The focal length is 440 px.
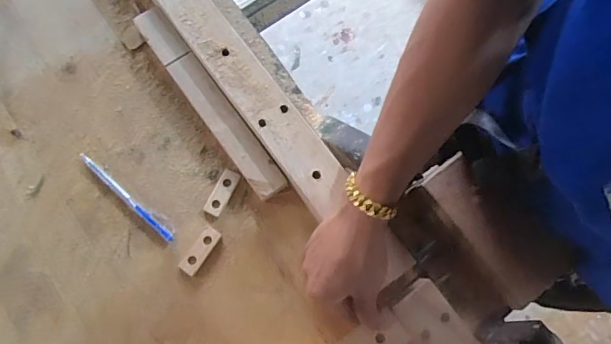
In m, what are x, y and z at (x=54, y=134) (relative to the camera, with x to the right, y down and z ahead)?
(-0.278, -0.042, 0.489)

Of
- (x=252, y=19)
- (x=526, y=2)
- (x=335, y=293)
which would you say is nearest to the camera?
(x=526, y=2)

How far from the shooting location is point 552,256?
43.5cm

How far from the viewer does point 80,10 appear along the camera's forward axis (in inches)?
20.78

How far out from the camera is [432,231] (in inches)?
19.78

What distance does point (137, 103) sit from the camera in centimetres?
50.2

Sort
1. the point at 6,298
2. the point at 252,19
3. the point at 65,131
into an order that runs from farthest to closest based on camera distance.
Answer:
1. the point at 252,19
2. the point at 65,131
3. the point at 6,298

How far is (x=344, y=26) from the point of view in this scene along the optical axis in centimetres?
137.1

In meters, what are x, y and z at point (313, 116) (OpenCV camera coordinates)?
(0.009, -0.067, 0.525)

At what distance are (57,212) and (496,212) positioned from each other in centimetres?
45.3

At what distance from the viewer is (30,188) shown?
47.4 centimetres

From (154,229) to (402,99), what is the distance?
29.1 cm

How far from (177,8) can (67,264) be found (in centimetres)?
29.8

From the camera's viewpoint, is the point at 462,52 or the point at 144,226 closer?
the point at 462,52

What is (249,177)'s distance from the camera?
18.36 inches

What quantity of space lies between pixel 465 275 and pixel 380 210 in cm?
19.3

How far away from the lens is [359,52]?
1340 mm

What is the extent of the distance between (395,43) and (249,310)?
1078 millimetres

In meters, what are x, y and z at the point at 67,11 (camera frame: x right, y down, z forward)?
(-0.286, -0.192, 0.528)

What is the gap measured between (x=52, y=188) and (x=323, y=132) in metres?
0.301

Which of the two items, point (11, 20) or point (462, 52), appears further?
point (11, 20)

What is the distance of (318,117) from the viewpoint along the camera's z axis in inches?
20.43

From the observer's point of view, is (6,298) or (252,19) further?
(252,19)
